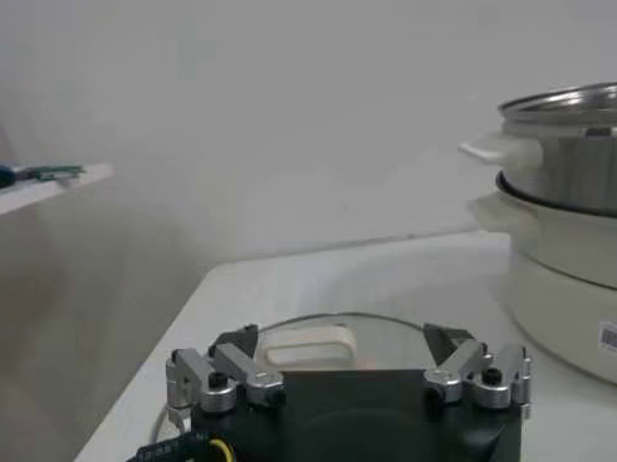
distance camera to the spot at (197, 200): 722 mm
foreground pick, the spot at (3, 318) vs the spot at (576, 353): the spot at (576, 353)
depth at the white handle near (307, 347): 345 mm
